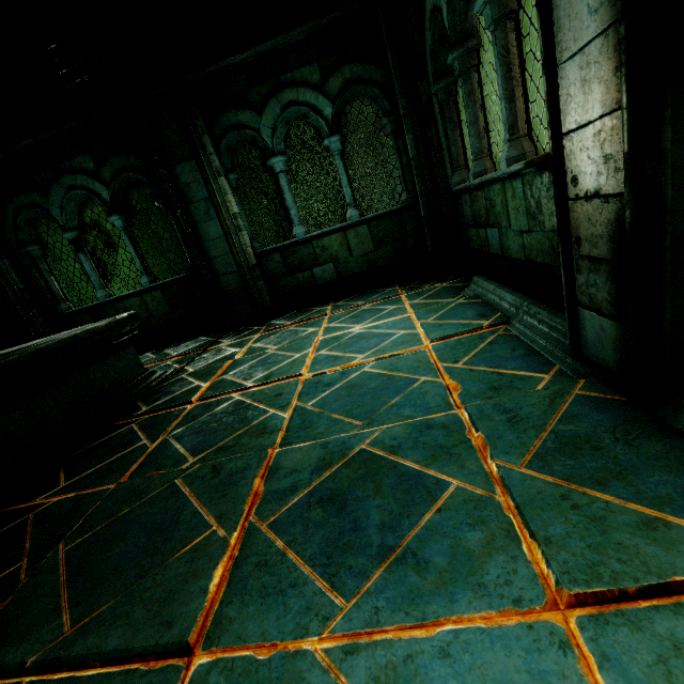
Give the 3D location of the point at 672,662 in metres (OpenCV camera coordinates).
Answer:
(0.77, 0.74, 0.80)

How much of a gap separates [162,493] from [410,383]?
1719mm

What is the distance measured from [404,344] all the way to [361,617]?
7.52 ft

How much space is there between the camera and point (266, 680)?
3.28ft

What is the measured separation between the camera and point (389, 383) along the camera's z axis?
2574 mm

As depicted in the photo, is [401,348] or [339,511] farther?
[401,348]

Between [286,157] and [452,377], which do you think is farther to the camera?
[286,157]

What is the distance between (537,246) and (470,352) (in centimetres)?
119

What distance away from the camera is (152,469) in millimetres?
2363

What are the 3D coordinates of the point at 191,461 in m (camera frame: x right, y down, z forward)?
(-1.02, 0.81, 2.31)

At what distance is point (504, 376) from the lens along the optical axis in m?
2.14

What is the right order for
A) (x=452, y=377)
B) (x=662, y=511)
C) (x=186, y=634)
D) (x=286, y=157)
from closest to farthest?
(x=662, y=511) < (x=186, y=634) < (x=452, y=377) < (x=286, y=157)

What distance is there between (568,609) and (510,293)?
2.63 meters

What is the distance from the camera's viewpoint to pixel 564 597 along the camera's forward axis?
3.14 feet

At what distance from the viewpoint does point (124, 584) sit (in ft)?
4.75

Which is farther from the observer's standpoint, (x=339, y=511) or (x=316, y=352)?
(x=316, y=352)

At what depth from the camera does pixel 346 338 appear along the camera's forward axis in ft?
12.6

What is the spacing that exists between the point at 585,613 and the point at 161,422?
3.18 meters

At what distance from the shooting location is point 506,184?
323 cm

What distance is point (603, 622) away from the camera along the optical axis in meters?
0.90

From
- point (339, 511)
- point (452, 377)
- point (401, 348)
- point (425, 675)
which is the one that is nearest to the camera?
point (425, 675)

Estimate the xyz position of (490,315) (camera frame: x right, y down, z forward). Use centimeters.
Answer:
(134, -24, 310)

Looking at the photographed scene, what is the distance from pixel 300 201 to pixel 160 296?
38.6 feet
